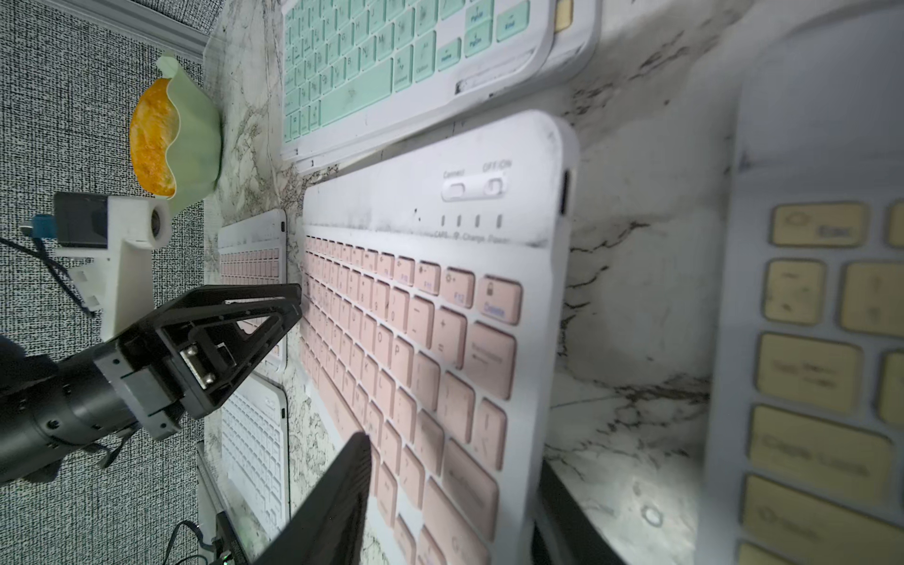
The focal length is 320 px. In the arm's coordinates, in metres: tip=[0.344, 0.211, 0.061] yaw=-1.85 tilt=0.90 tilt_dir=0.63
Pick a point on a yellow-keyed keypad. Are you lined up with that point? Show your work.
Yellow-keyed keypad: pixel (808, 369)
Spot straight below the gripper: (442, 454)
Gap right in the picture ~ 0.076 m
Gap up in the picture ~ 0.029 m
Picture right, in the arm's axes = (cos(yaw), sin(yaw)) = (cos(-1.85), sin(-1.85)) = (-0.276, -0.961)
Picture up, in the arm's axes = (-sin(yaw), cos(yaw)) = (0.961, -0.276)
Move = gap right * picture right + gap up * picture up = 0.076 * (-0.276, -0.961) + 0.029 * (0.961, -0.276) = (0.007, -0.081) m
Goal = tip + move = (0.344, 0.211) + (0.007, -0.081) = (0.351, 0.130) m
Distance to move = sqrt(0.007**2 + (-0.081)**2) = 0.081 m
Lined up (within 0.02 m)? 0.081 >= 0.02, so no
